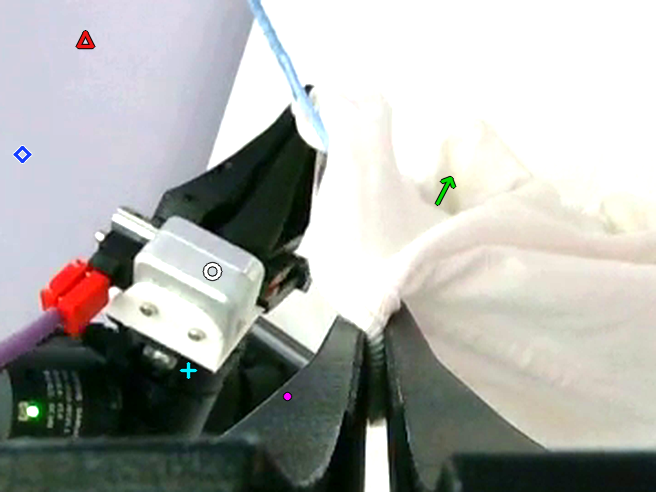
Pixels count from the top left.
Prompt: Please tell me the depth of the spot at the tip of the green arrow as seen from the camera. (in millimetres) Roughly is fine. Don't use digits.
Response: five hundred eighty-six millimetres

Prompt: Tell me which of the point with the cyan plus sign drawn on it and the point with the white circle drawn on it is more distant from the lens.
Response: the point with the cyan plus sign drawn on it

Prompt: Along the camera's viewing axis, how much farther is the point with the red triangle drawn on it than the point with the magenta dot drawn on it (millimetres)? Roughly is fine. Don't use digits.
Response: six hundred eighty-one millimetres

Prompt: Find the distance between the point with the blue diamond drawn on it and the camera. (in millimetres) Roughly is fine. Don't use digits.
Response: seven hundred seventy-seven millimetres

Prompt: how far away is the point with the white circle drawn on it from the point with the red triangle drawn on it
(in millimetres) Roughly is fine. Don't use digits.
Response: five hundred ninety-five millimetres

